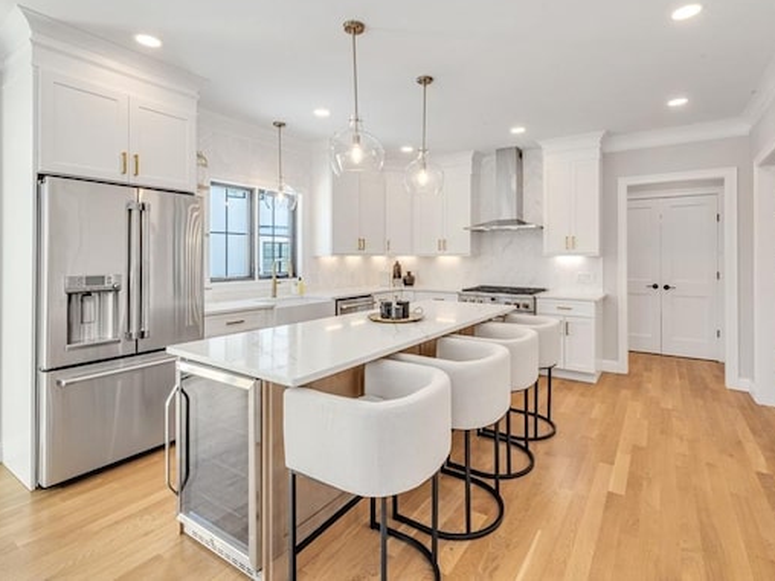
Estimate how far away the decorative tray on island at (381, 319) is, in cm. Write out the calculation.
Endpoints: (367, 317), (423, 317)
Actual size ≈ 36.1 cm
Size in the image = 423 - 367 = 56 px
Focal length ≈ 420 px
Distance from the camera = focal length · actual size / size in the image = 420 · 36.1 / 56 = 270.8 cm
